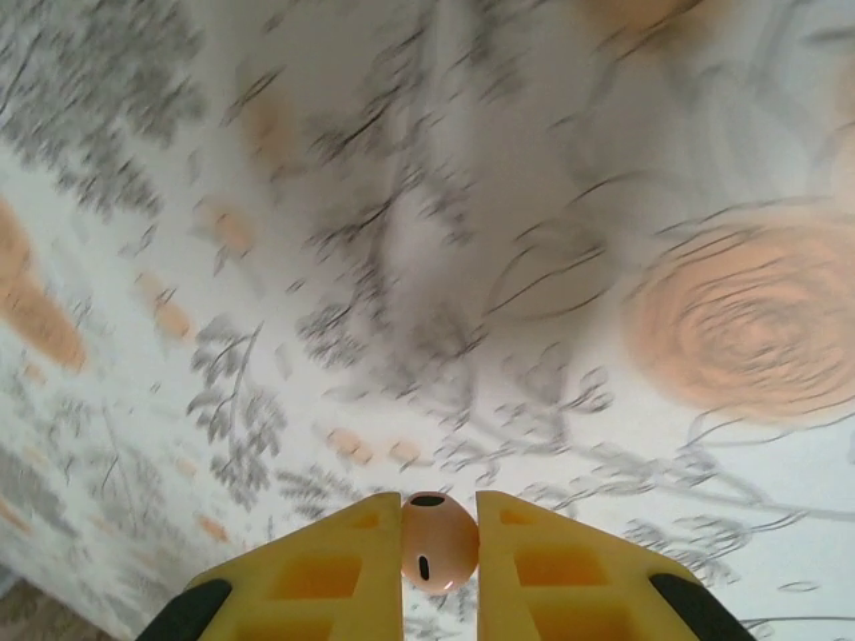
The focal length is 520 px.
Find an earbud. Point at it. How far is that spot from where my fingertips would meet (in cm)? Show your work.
Where the fingertips would meet: pixel (438, 518), depth ≈ 9.3 cm
Earbud: pixel (438, 541), depth ≈ 8.4 cm
Ahead = object depth - fingertip depth = 8.4 - 9.3 = -0.9 cm
Right of the fingertips ≈ 0.0 cm
Down from the fingertips ≈ 0.0 cm
Distance = √(ahead² + right² + down²) = √((-0.9)² + 0.0² + 0.0²) = 0.9 cm
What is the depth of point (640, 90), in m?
0.068
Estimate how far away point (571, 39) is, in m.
0.068
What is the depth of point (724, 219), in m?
0.073
